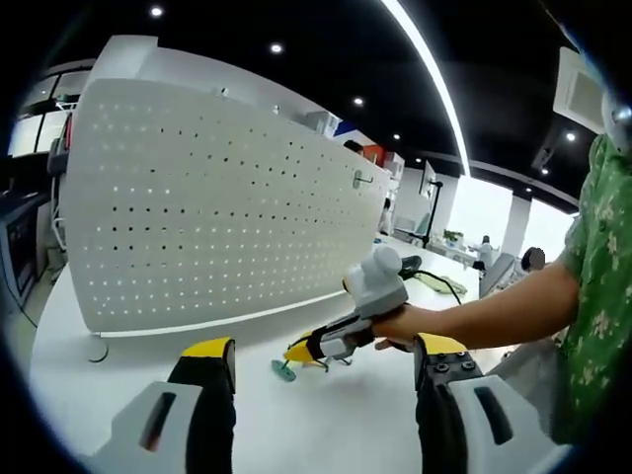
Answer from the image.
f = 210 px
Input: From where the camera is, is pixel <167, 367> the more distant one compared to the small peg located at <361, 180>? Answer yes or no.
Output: no
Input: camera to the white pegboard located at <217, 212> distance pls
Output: roughly 27.6 centimeters
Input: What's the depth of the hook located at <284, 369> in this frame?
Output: roughly 27.0 centimeters
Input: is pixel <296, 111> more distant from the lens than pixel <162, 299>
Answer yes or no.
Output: yes
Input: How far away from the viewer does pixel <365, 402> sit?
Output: roughly 23.6 centimeters
